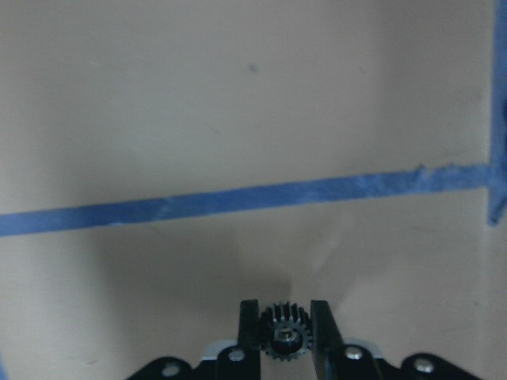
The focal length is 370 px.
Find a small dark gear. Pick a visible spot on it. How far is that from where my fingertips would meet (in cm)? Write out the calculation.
Where the fingertips would meet: pixel (284, 323), depth ≈ 16.0 cm
Small dark gear: pixel (286, 326), depth ≈ 13.9 cm
Ahead = object depth − fingertip depth = 13.9 − 16.0 = -2.1 cm
Right of the fingertips ≈ -0.1 cm
Down from the fingertips ≈ -0.6 cm
Straight-line distance = √(ahead² + right² + down²) = √((-2.1)² + (-0.1)² + (-0.6)²) = 2.2 cm
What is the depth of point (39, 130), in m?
0.167
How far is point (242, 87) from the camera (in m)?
0.157
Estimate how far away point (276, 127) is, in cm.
16.0
